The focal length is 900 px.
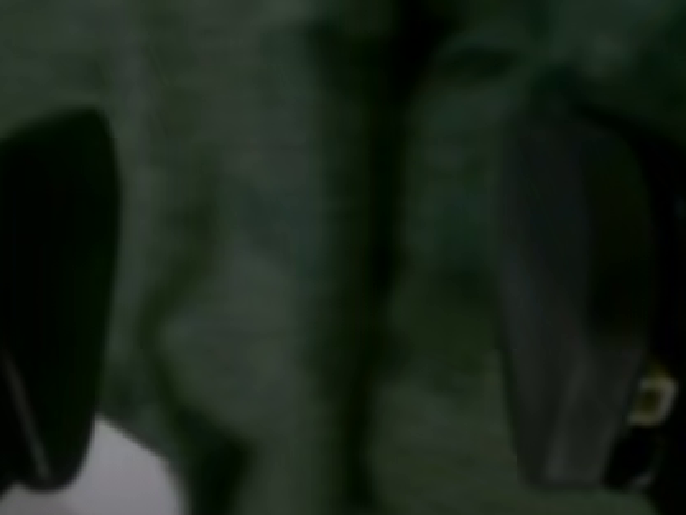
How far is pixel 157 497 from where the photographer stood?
0.334 metres

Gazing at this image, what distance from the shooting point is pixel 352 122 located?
13.5 cm

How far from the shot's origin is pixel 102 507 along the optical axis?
37.9cm

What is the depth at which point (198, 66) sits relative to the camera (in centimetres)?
14.7

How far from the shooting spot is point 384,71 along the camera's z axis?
131mm

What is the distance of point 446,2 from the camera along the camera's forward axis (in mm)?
121

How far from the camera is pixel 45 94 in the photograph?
0.586ft

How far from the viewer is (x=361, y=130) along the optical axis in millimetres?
135

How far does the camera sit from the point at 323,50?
0.426 feet
